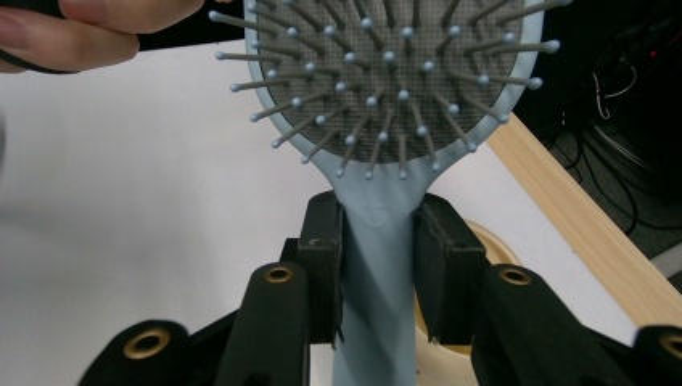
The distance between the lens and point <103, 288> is 27 cm.
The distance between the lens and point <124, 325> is 25 cm.
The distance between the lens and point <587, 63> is 112 cm.
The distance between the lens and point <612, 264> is 36 cm.
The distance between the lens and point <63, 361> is 24 cm.
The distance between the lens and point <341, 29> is 8 cm.
